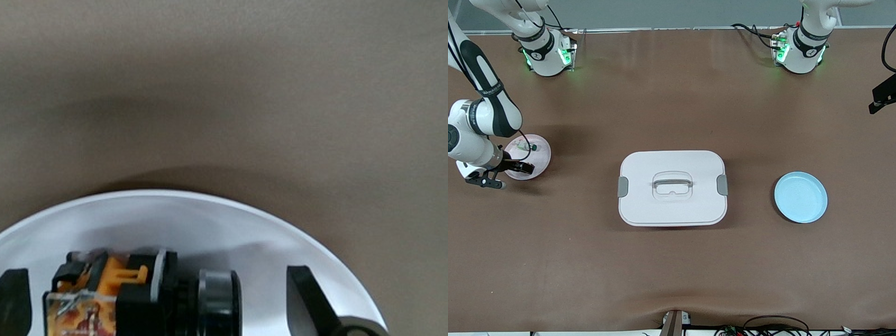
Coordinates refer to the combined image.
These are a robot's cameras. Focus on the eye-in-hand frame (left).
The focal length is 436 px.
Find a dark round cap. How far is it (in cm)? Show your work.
Pixel: (218, 323)
Endpoints: (197, 322), (240, 323)
Size in pixels = sqrt((240 - 197)^2 + (323 - 322)^2) = 43 px
Physical size: about 1.5 cm
Depth = focal length * physical size / size in pixels = 436 * 1.5 / 43 = 15.2 cm
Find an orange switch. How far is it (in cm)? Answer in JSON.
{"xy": [145, 318], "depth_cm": 14.5}
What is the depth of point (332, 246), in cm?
17.2
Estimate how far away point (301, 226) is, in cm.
17.0
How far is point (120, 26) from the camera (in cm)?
15.2
